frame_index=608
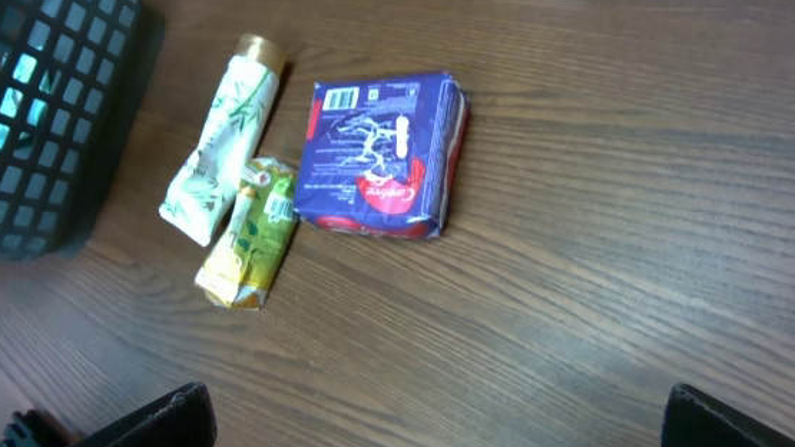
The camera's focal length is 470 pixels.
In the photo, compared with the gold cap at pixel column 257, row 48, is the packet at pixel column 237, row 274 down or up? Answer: down
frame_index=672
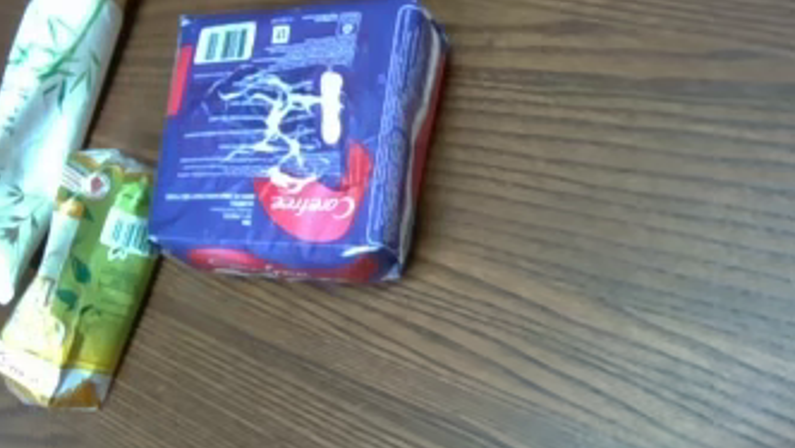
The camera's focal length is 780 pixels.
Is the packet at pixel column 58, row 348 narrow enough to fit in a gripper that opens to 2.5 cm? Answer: No
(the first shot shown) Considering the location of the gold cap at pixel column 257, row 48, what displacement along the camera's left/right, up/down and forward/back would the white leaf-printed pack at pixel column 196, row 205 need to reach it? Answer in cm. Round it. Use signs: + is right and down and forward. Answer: 5, -15, 1
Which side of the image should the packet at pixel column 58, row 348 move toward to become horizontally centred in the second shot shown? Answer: right
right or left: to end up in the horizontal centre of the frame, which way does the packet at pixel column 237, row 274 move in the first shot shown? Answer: right
